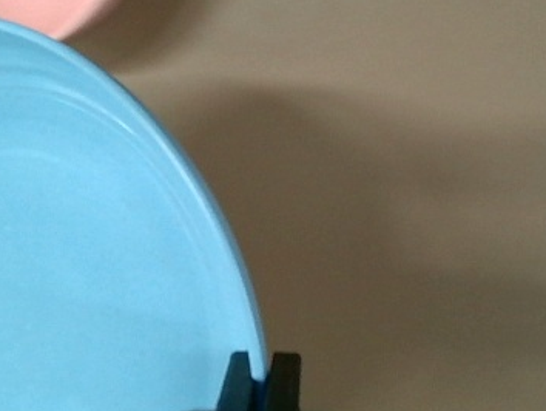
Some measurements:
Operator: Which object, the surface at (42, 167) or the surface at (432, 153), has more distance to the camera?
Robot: The surface at (432, 153) is more distant.
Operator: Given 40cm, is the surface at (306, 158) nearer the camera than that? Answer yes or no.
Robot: Yes.
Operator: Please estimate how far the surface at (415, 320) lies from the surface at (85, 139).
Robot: That's roughly 20.2cm.
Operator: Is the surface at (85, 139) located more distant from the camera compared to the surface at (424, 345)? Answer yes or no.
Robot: No.
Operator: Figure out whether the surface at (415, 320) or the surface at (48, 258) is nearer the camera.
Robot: Going with the surface at (48, 258).
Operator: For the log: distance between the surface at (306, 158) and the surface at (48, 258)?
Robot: ~14.5cm
